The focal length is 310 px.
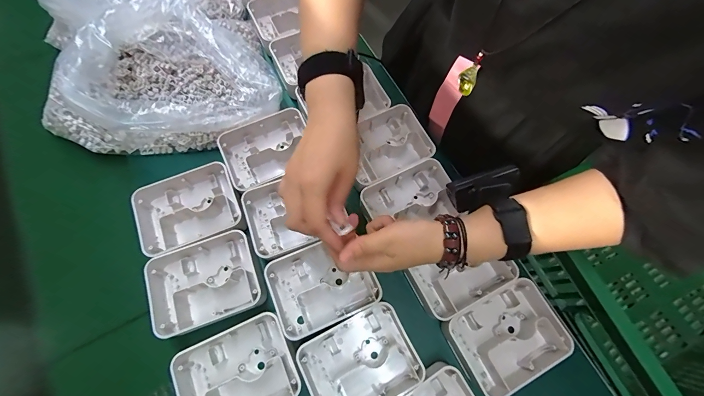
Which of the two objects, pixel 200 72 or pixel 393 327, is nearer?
pixel 393 327

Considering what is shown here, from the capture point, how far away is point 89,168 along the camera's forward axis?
51.1 cm

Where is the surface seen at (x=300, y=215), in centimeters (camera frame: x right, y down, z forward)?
(-4.6, 1.6, 28.2)

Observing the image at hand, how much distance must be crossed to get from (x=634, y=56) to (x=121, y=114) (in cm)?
48.4

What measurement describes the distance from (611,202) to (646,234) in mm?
35

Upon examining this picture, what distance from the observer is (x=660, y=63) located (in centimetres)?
16.7

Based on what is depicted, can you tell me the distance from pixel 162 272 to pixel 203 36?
34.5 cm

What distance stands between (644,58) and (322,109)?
212 millimetres

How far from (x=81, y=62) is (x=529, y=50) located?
48.6cm

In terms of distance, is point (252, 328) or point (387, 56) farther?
point (387, 56)

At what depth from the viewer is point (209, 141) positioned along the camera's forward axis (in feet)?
1.536

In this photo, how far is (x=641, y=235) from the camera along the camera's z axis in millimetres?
259

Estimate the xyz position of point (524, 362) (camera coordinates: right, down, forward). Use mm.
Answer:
(217, 206, 391)

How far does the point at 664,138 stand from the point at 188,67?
1.872 ft

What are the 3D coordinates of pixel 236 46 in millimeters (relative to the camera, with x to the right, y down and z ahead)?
(-182, -238, 490)

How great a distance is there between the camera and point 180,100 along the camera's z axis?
488 mm

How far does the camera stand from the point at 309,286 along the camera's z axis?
1.363 feet

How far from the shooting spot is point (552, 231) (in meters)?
0.270

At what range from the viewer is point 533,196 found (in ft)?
0.966

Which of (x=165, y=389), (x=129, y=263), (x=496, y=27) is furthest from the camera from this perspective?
(x=129, y=263)

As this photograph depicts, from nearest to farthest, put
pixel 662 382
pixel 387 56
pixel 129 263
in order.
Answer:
pixel 662 382 < pixel 129 263 < pixel 387 56

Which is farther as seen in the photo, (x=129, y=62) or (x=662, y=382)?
(x=129, y=62)

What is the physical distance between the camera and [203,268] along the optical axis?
42.0cm
